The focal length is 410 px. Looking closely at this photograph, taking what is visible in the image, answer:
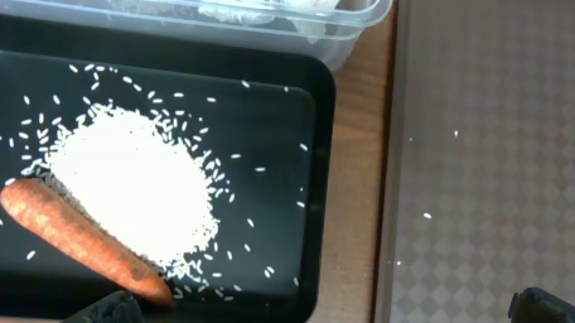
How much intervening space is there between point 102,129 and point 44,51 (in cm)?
7.2

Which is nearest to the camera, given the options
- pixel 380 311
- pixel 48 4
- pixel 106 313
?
pixel 106 313

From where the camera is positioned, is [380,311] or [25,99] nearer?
[380,311]

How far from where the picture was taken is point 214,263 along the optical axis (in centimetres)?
29.5

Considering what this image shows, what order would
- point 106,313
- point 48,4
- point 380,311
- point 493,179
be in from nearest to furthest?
point 106,313, point 48,4, point 380,311, point 493,179

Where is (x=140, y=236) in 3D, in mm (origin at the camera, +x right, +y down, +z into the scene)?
(-102, 53, 296)

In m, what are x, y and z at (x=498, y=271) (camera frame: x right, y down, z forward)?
(0.162, 0.085, 0.299)

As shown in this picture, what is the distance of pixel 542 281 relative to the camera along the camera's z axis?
298mm

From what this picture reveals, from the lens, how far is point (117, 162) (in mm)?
306

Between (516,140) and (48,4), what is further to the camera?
(516,140)

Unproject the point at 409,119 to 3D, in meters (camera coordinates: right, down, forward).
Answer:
(0.098, -0.034, 0.321)

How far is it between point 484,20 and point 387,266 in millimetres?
227

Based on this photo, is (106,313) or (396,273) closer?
(106,313)

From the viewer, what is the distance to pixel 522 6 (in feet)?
1.134

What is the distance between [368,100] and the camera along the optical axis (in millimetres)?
325

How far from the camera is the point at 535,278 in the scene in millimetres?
299

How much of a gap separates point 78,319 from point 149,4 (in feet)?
0.684

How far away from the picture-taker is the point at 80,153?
30.6 cm

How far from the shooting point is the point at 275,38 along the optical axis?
0.272 metres

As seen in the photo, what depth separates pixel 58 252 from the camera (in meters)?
0.292

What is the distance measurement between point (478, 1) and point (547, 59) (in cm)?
7.9

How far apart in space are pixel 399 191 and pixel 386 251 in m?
0.047

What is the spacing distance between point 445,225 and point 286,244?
122 mm
